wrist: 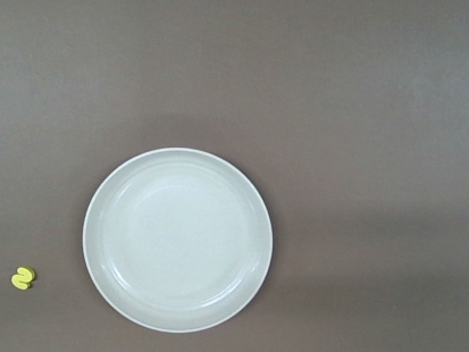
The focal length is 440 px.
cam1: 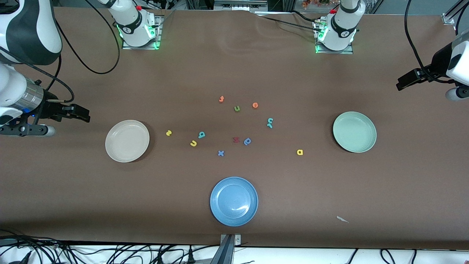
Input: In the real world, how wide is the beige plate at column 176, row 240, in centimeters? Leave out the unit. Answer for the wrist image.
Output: 19.9
